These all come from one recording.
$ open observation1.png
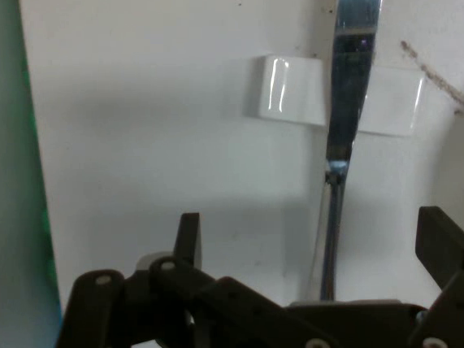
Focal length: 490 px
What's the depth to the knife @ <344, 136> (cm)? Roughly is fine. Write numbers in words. Twenty-three centimetres
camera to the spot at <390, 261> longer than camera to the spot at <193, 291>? Yes
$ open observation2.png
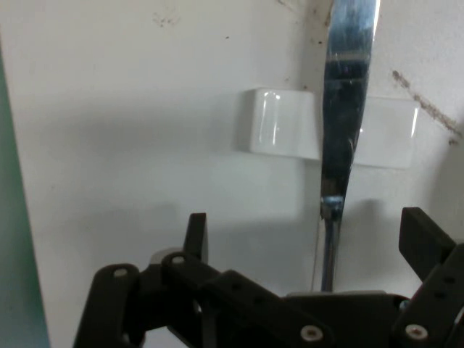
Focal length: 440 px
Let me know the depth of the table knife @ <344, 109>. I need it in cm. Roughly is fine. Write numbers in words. Twenty centimetres
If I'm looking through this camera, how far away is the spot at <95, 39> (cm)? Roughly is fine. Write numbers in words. Twenty-two centimetres
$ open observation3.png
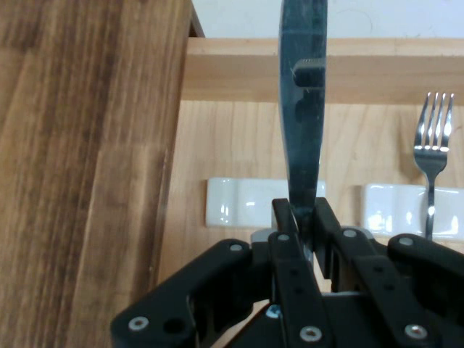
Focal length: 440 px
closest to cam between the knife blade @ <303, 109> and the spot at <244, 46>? The knife blade @ <303, 109>
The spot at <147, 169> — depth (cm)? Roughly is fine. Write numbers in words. Thirty centimetres
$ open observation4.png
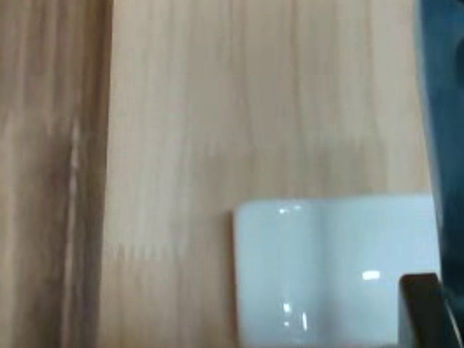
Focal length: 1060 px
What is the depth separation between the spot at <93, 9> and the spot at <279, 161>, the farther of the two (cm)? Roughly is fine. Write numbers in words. Nine centimetres
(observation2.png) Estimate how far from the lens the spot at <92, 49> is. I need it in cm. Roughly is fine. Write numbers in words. Twenty-two centimetres
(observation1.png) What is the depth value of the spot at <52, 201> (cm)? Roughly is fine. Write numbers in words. Twenty-seven centimetres
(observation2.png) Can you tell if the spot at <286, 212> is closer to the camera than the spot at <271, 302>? No
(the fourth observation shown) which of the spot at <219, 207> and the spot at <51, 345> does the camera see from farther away The spot at <219, 207>
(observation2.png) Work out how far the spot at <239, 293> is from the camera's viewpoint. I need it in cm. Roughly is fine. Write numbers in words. Eleven centimetres
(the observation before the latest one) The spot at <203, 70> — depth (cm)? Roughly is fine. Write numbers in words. Thirty-six centimetres
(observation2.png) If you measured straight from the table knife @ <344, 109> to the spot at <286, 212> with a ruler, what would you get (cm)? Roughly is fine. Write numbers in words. Six centimetres
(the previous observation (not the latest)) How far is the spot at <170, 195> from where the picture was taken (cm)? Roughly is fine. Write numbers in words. Forty centimetres
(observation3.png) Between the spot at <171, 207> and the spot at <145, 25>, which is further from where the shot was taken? The spot at <171, 207>
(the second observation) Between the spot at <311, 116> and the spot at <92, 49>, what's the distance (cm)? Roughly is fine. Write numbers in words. Eleven centimetres
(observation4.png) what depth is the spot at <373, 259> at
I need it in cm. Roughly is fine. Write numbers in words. Twenty-nine centimetres
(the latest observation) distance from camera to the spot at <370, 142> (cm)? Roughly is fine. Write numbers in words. Thirty-two centimetres
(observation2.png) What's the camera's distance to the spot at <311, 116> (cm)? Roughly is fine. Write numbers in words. Twenty centimetres
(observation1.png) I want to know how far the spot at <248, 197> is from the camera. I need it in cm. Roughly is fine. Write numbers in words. Twenty-six centimetres
